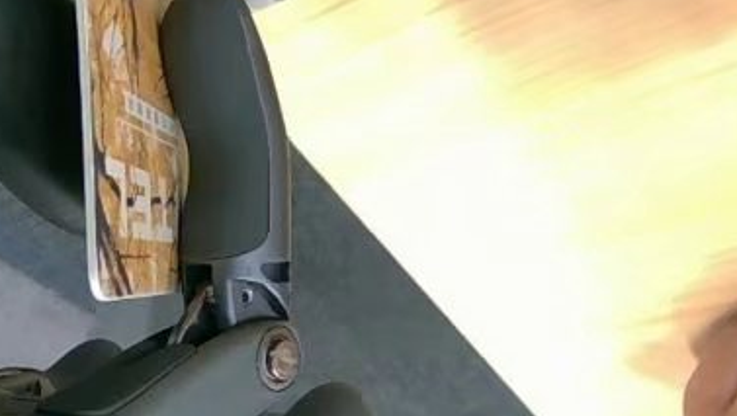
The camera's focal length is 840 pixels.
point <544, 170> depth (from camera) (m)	0.29
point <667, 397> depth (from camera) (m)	0.43
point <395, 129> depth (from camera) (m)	0.27
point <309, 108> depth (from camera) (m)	0.26
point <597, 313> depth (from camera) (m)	0.37
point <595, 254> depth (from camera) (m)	0.33
